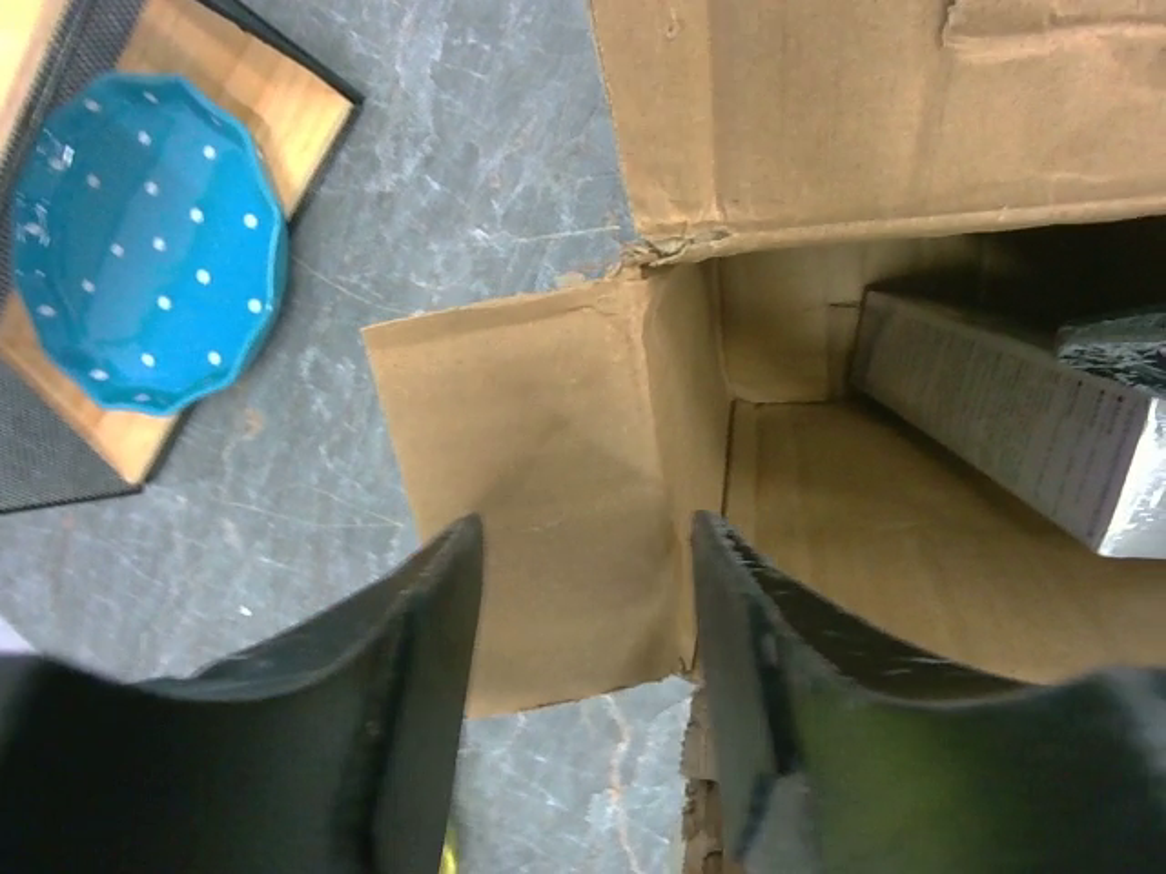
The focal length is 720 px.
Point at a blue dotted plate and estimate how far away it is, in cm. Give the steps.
Pixel: (152, 232)
Endpoints: (81, 94), (213, 390)
Size in pixels = √((213 − 81)² + (390 − 94)²) = 324 px
Real size ≈ 19.4 cm
Depth = focal length × real size ÷ size in pixels = 720 × 19.4 ÷ 324 = 43.1 cm
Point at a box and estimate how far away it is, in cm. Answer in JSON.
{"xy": [1070, 437], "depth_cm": 18.8}
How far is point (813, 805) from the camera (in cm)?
6.5
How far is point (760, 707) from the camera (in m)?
0.084
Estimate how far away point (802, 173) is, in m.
0.122
